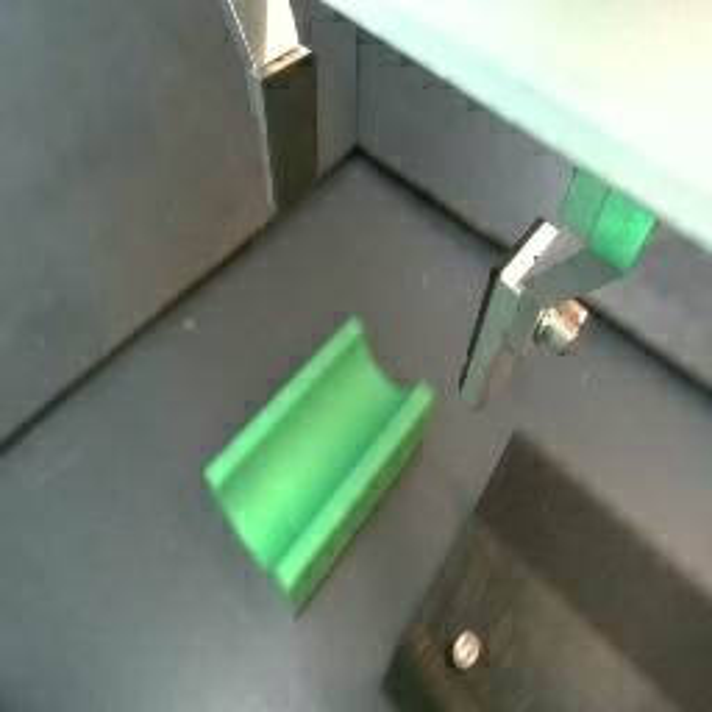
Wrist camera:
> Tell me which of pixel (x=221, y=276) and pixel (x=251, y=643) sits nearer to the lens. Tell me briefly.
Pixel (x=251, y=643) is closest.
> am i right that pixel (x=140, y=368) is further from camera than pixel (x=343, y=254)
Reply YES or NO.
NO
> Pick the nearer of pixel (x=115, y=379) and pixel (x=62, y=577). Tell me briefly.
Pixel (x=62, y=577) is nearer.
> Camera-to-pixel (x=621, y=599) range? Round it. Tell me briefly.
It's about 19 cm away.
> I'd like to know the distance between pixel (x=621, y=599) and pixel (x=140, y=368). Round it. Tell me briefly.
It comes to 27 cm.
